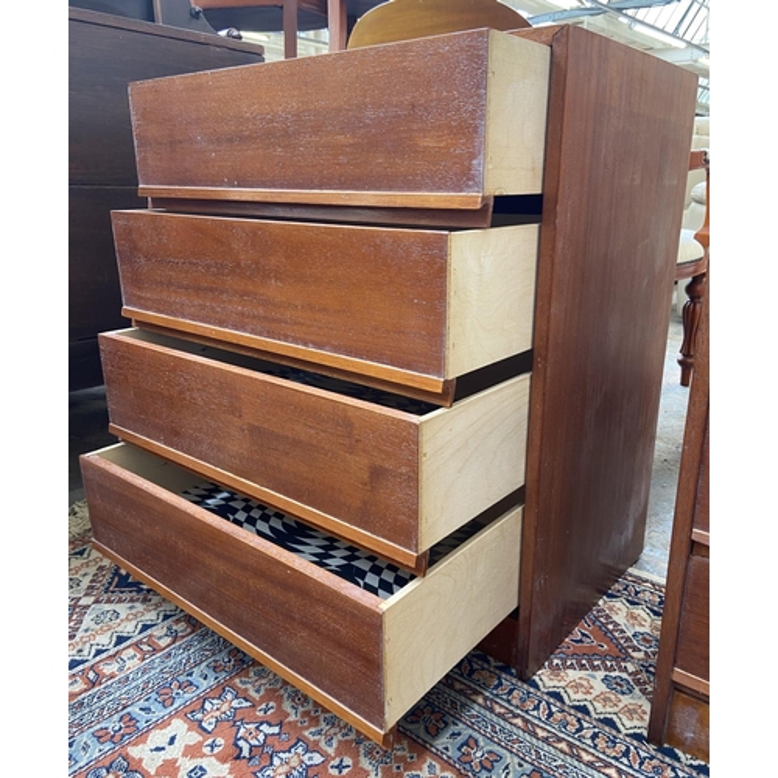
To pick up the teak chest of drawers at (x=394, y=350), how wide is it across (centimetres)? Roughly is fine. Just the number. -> 75
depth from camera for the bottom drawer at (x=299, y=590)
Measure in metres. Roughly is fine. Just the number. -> 1.38
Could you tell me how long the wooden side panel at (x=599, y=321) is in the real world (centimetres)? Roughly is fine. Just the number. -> 90
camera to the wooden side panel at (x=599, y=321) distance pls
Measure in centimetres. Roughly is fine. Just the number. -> 151
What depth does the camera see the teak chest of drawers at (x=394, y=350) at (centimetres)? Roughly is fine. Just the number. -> 132
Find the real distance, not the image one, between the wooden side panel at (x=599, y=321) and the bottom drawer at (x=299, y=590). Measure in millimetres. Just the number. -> 563
